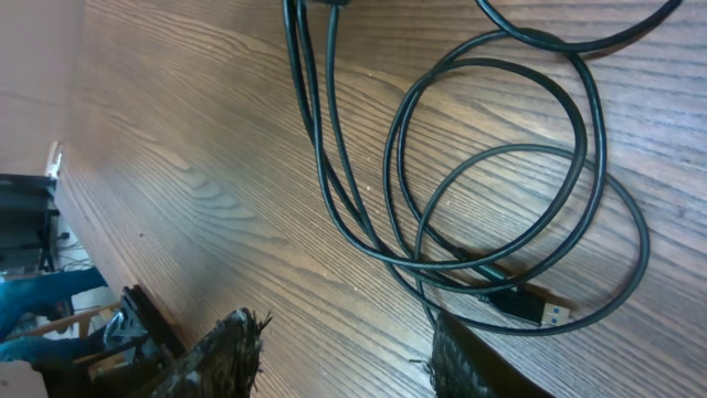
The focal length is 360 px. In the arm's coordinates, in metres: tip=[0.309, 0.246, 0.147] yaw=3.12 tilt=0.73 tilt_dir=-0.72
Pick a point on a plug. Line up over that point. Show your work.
Plug: at (542, 310)
Where the gripper would land: (489, 259)
Error right in the image ≈ 0.029 m
Error up in the image ≈ -0.025 m
Image right, in the arm's axes = (cos(yaw), sin(yaw)) = (cos(3.12), sin(3.12)) = (-1.000, 0.022)
Image up, in the arm's axes = (-sin(yaw), cos(yaw)) = (-0.022, -1.000)
Move = error right · image right + error up · image up = 0.029 · (-1.000, 0.022) + (-0.025) · (-0.022, -1.000) = (-0.028, 0.026) m
New position = tip + move = (0.309, 0.246) + (-0.028, 0.026) = (0.281, 0.272) m
Distance to move = √((-0.028)² + 0.026²) = 0.038 m
Lined up to begin with (within 0.02 m)? 0.038 ≥ 0.02, so no
